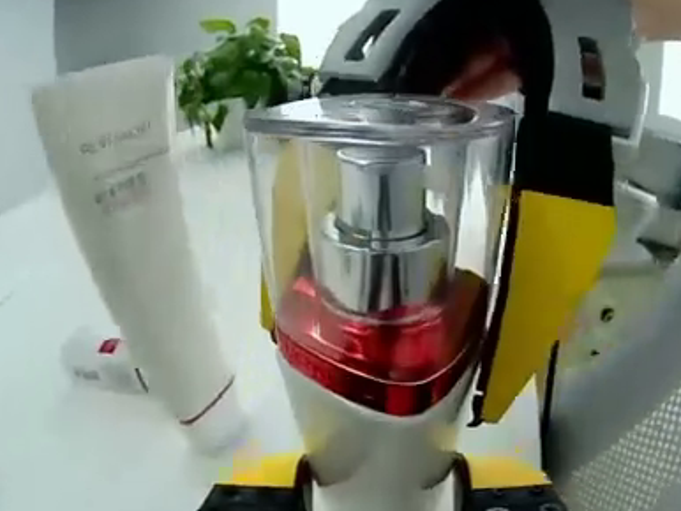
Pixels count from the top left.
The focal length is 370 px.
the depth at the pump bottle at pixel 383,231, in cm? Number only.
5.4
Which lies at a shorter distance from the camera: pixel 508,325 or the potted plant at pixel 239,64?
pixel 508,325
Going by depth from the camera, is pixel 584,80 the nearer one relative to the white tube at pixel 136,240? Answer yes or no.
Yes
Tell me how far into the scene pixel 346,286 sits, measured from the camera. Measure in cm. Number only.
5.9
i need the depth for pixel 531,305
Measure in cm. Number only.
6.6
